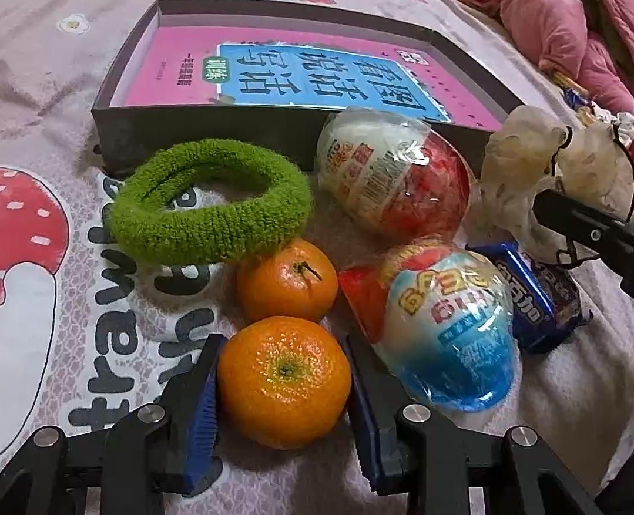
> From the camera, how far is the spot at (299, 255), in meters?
0.134 m.
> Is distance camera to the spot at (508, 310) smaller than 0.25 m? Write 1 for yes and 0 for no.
1
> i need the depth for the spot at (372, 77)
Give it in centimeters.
27.2 cm from the camera.
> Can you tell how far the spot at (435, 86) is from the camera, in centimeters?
29.4 cm from the camera.
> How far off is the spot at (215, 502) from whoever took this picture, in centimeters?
Somewhere near 9.3 cm.
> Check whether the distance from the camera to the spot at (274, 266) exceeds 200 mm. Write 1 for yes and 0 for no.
0
